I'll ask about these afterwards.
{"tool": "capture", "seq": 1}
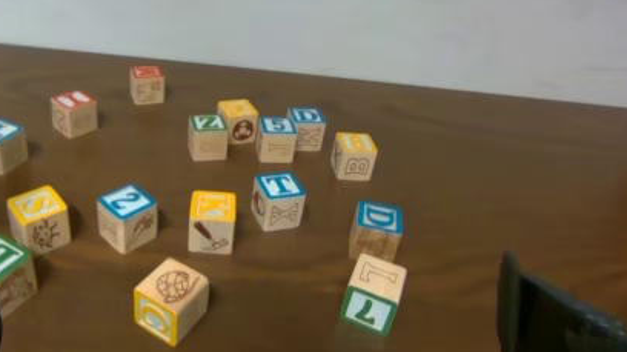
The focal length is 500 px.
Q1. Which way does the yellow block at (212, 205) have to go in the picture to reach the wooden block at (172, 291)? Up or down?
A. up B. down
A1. B

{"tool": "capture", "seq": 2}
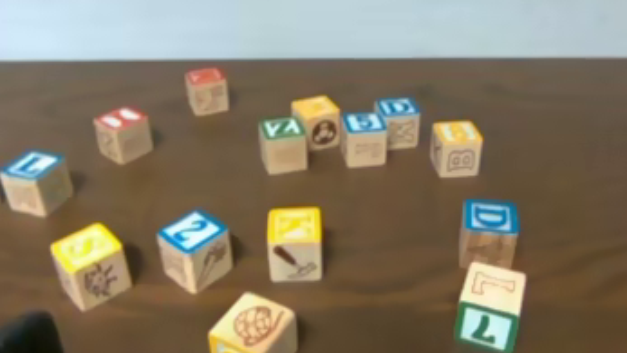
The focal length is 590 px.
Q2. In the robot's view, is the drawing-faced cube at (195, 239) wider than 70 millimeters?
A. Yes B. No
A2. B

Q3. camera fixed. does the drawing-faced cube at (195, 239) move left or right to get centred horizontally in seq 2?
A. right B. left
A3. A

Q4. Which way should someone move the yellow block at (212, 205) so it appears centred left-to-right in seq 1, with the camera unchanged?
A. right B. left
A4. A

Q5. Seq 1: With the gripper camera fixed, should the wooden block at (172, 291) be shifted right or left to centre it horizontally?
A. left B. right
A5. B

